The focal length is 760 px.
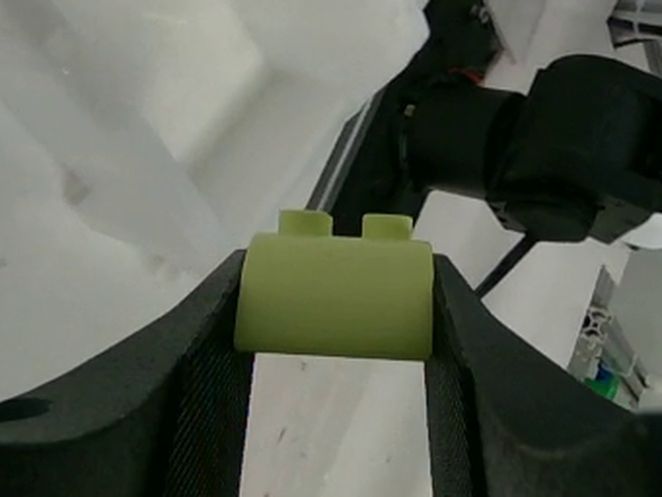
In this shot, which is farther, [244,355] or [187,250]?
[187,250]

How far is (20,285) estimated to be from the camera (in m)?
0.274

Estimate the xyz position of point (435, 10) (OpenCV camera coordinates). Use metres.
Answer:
(0.060, -0.137, 0.426)

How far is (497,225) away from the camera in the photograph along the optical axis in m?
0.596

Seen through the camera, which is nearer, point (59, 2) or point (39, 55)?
point (39, 55)

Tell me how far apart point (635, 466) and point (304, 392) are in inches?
15.42

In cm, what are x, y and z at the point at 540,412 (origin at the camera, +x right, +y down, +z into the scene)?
(2.1, 1.6, 7.6)

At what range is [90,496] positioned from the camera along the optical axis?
0.061 meters

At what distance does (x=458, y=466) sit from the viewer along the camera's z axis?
0.293 feet

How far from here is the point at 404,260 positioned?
129 mm

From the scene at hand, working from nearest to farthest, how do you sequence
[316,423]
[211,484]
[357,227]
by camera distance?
[211,484]
[357,227]
[316,423]

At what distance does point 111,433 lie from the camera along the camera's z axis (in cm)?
6.8

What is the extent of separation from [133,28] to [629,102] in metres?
0.218

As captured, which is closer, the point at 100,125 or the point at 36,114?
the point at 100,125

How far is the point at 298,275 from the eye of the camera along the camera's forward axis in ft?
0.420

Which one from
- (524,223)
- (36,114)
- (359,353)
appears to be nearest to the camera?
(359,353)

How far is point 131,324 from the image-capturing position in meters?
0.319

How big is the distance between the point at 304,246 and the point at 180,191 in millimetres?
97

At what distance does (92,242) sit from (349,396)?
0.225 meters

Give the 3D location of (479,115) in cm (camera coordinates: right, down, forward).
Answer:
(7.7, -6.9, 38.8)

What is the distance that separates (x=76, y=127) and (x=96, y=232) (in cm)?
7.9

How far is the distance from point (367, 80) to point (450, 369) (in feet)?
0.764

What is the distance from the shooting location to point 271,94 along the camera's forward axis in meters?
0.332
